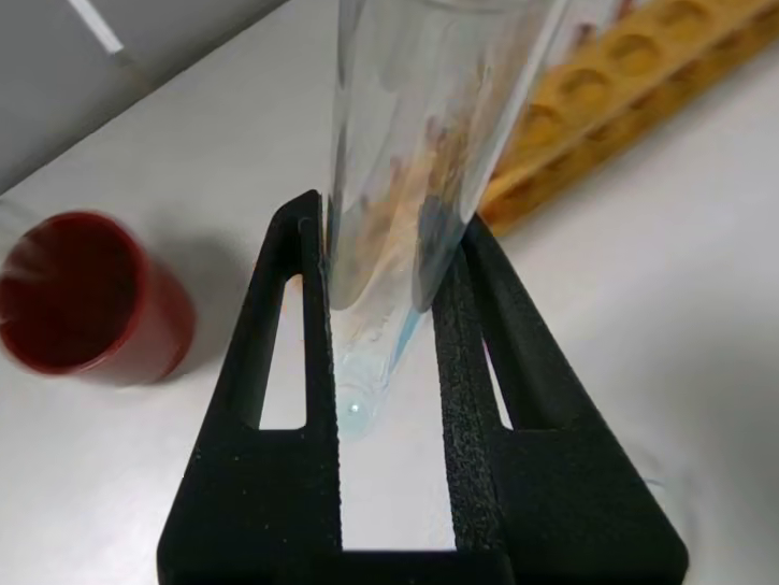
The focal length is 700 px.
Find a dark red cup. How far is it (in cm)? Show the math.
Position in the image: (94, 313)
Edge pixels: (17, 244), (159, 378)
Apparent size = √((159 − 17)² + (378 − 244)²) = 195 px
True size ≈ 10.3 cm
Depth = focal length × true size ÷ apparent size = 700 × 10.3 ÷ 195 = 37.0 cm
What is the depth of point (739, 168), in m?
0.385
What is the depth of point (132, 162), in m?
0.454
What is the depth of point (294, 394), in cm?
38.8
